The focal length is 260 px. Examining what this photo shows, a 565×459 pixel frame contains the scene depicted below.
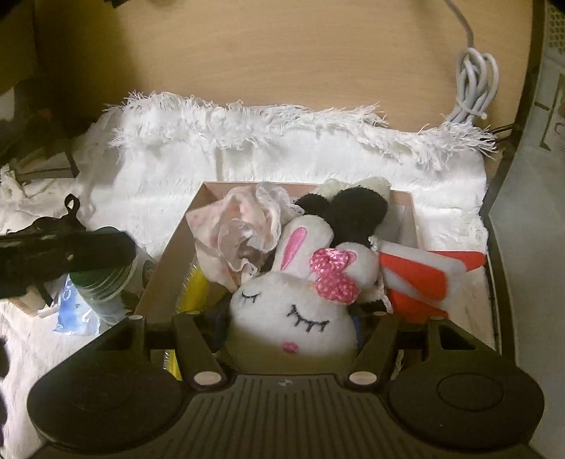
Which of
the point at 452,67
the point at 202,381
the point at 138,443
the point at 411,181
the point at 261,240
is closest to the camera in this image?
the point at 138,443

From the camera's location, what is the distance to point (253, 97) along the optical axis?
28.9cm

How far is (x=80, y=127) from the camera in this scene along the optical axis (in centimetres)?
34.8

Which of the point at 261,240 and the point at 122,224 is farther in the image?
the point at 122,224

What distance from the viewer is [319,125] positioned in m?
0.282

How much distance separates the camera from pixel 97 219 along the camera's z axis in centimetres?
33.7

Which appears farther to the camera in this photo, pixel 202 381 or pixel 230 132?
pixel 230 132

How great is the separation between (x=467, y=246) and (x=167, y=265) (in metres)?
0.284

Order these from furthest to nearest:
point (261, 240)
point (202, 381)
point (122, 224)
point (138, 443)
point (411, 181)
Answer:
point (122, 224) > point (411, 181) > point (261, 240) > point (202, 381) > point (138, 443)

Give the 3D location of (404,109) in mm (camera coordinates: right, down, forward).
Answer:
(134, -152, 251)

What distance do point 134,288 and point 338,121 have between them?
0.271m

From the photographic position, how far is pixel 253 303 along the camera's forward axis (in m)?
0.112

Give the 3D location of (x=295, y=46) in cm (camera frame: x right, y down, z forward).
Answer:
(0.9, -21.7, 23.1)

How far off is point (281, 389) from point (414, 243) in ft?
0.517

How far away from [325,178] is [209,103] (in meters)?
0.176

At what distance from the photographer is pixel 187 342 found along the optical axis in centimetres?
7.1

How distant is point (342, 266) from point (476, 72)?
0.227 metres

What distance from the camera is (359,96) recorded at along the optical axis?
0.259 meters

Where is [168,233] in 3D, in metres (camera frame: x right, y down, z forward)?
(-0.146, -0.012, 0.300)

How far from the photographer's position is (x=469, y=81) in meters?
0.167

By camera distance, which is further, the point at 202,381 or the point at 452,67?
the point at 452,67

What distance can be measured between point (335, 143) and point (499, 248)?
0.698 ft

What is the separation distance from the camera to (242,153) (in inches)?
11.98
